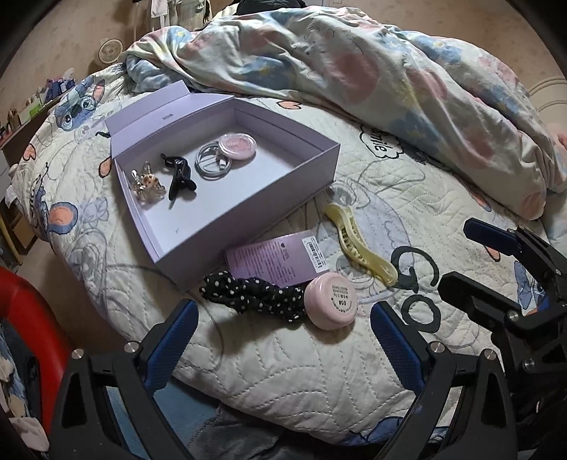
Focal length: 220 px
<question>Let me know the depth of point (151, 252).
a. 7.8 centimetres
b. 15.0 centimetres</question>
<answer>b</answer>
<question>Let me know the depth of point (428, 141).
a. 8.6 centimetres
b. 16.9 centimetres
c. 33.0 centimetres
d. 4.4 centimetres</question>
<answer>c</answer>
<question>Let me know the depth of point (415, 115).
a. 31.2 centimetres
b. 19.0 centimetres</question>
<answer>a</answer>
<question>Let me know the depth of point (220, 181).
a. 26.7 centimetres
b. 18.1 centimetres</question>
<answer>a</answer>
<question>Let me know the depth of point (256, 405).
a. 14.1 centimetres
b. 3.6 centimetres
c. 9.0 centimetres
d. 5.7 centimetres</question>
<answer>a</answer>
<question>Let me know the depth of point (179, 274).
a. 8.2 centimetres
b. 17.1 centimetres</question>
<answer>b</answer>
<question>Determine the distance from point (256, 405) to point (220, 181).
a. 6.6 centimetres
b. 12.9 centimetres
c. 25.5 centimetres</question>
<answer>c</answer>
